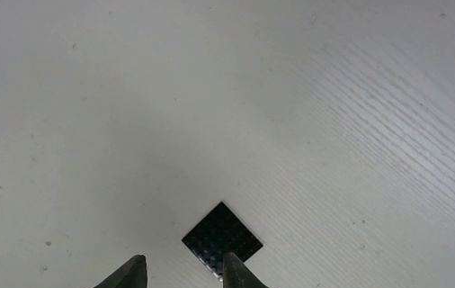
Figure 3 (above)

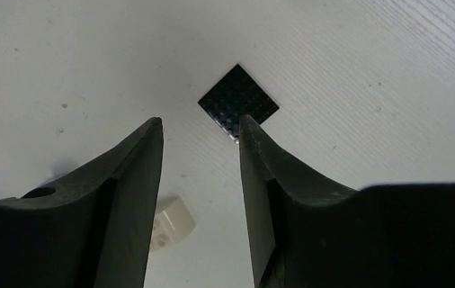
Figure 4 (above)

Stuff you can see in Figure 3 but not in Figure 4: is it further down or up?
up

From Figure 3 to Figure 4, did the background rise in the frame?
yes

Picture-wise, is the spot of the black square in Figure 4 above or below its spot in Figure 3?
above

